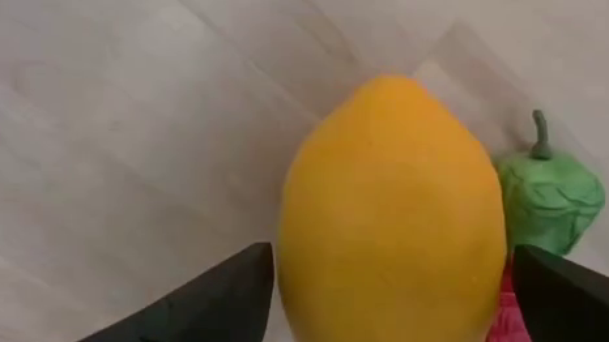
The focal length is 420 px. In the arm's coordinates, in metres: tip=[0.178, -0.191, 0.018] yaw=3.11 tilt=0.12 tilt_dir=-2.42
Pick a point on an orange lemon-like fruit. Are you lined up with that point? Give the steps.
Orange lemon-like fruit: pixel (394, 216)
Spot straight below the gripper: (397, 261)
Offset right in the image ≈ -0.006 m
Offset up in the image ≈ 0.019 m
Image right, in the arm's axes = (cos(yaw), sin(yaw)) = (cos(3.11), sin(3.11)) = (-1.000, 0.032)
Image up, in the arm's axes = (-sin(yaw), cos(yaw)) = (-0.032, -1.000)
Move = offset right × image right + offset up × image up = -0.006 × (-1.000, 0.032) + 0.019 × (-0.032, -1.000) = (0.005, -0.019) m
Target = tip + move = (0.178, -0.191) + (0.005, -0.019) = (0.183, -0.210) m
Length of the move = √(0.005² + (-0.019)²) = 0.01965 m
Lined up (within 0.02 m)? 0.01965 < 0.02, so yes
